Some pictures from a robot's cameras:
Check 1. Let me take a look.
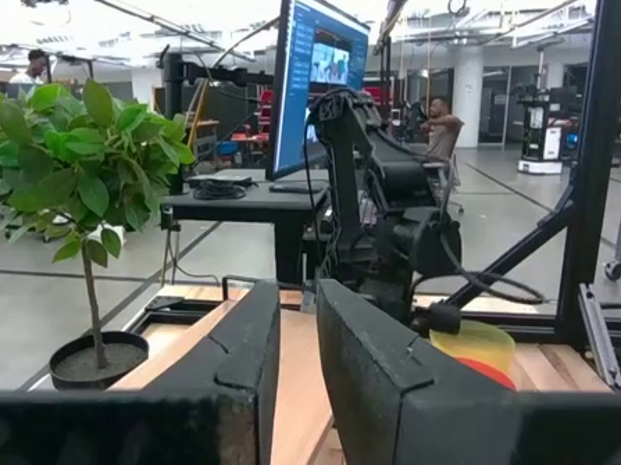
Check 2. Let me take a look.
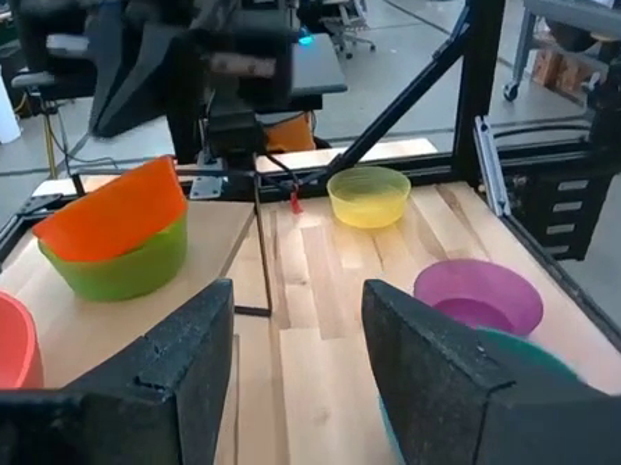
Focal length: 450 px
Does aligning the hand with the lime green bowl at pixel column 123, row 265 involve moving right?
no
